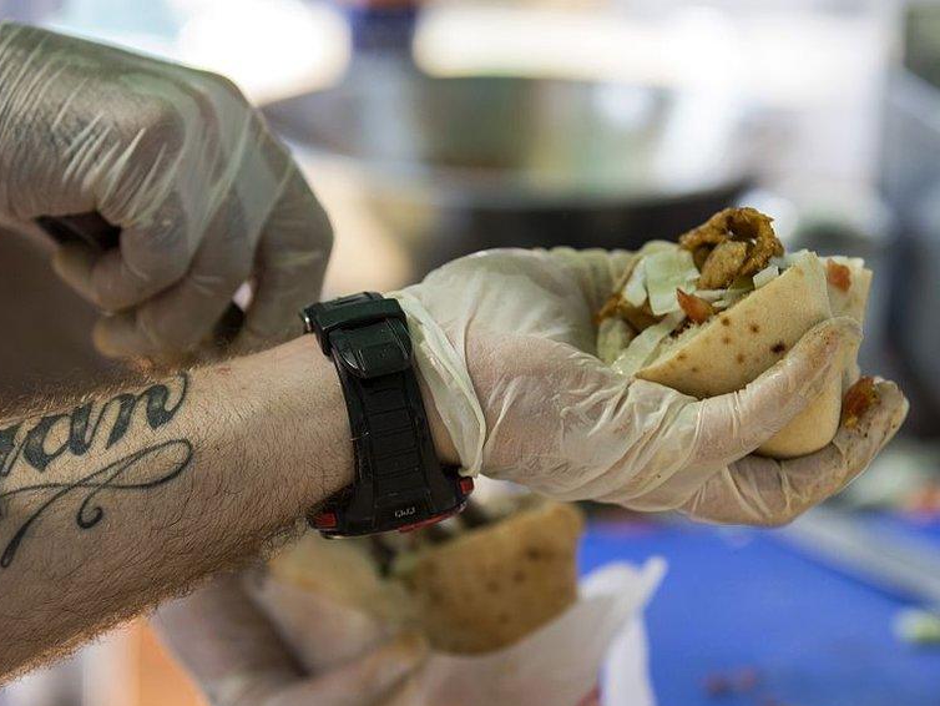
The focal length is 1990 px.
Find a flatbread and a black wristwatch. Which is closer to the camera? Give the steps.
Flatbread: pixel (456, 579), depth ~ 85.3 cm
Black wristwatch: pixel (382, 423), depth ~ 69.3 cm
Comparison: 69.3 < 85.3
Closer to the camera: black wristwatch
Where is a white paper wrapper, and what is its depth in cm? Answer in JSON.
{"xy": [501, 685], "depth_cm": 85.3}
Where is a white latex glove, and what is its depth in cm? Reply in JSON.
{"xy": [612, 411], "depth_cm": 69.5}
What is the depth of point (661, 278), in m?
0.73
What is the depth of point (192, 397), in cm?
70.2
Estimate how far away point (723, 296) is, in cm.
71.5
